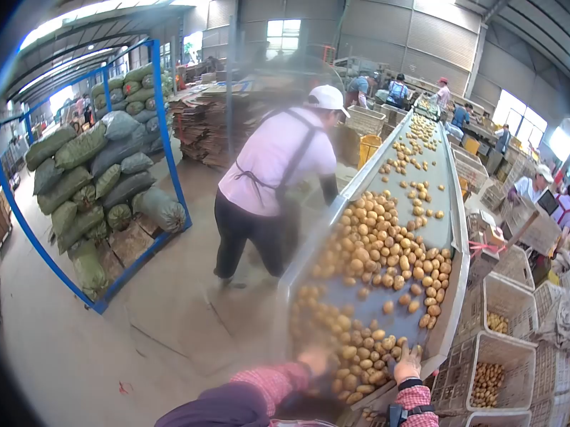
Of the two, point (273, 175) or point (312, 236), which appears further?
point (273, 175)

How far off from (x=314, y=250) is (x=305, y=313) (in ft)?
0.741

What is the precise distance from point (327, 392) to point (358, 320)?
26.4cm

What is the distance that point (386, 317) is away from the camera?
0.636m

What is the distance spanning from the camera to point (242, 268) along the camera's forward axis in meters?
1.752

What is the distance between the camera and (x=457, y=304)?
0.519 meters

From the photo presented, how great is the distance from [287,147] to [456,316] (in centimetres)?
95.6

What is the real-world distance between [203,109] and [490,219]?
2.616 metres

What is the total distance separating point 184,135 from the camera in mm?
2508

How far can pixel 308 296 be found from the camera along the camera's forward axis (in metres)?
0.698

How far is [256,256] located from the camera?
72.66 inches

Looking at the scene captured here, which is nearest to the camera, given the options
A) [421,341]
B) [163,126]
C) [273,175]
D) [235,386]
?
[235,386]

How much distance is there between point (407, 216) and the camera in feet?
2.898

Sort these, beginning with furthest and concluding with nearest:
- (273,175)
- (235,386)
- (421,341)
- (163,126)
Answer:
(163,126)
(273,175)
(421,341)
(235,386)

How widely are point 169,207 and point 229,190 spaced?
3.369 ft

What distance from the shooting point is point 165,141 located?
1448mm

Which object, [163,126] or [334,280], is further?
[163,126]

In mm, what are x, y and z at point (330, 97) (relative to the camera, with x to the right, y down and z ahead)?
(214, -580, 970)

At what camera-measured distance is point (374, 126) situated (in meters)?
2.747

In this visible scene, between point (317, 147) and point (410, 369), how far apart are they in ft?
3.133

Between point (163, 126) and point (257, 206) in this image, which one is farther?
point (163, 126)

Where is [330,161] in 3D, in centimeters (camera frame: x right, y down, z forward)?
(21.8, -25.8, 104.3)

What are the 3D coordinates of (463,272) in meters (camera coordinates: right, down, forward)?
(0.633, 0.210, 0.570)
